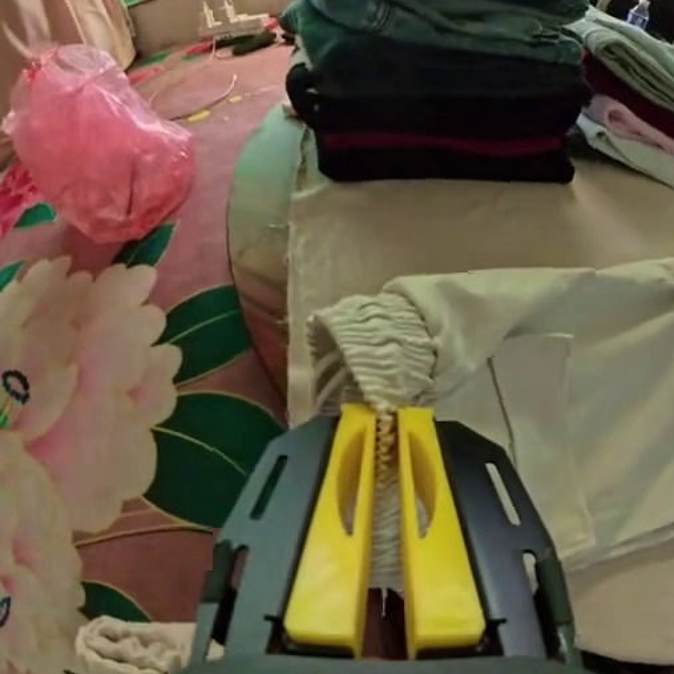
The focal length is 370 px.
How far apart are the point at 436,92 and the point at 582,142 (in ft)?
0.889

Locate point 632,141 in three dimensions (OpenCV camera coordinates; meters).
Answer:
(0.430, -0.328, 0.429)

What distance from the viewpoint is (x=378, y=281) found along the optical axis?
352 millimetres

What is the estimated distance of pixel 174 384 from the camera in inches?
15.88

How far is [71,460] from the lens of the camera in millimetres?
377

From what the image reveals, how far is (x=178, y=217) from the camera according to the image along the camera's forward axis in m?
0.548

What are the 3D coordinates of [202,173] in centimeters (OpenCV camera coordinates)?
(-22.9, -28.1, 60.1)

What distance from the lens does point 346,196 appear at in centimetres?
41.5

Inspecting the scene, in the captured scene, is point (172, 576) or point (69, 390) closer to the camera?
point (172, 576)

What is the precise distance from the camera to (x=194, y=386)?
0.399 m

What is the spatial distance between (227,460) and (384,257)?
0.825 ft

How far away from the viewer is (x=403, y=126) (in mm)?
378

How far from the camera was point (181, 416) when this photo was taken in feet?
1.255

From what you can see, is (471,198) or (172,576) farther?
(471,198)

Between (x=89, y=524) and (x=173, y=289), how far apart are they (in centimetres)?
30.1

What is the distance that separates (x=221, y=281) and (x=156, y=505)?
273mm

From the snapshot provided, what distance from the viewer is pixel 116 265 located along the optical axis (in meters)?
0.523

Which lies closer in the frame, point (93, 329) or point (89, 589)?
point (89, 589)

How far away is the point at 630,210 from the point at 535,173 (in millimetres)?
156

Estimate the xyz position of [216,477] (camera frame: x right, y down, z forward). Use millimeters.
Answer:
(-122, 133, 344)

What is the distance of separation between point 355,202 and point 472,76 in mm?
188
